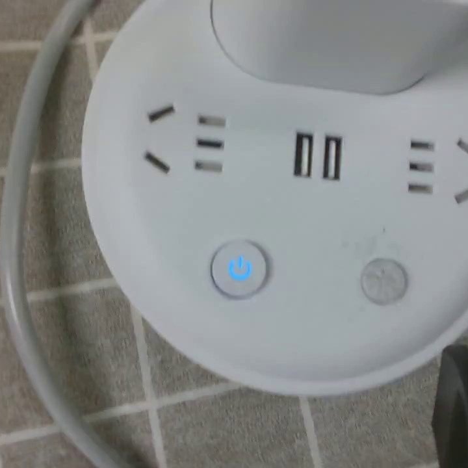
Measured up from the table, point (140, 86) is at 2.7 cm.
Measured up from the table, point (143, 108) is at 2.7 cm.
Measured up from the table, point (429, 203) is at 2.5 cm.
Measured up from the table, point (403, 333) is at 2.6 cm.
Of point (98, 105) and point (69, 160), point (98, 105) is higher.
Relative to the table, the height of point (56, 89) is 0.0 cm.
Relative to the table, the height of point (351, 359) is 2.6 cm.
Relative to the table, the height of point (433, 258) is 2.5 cm.
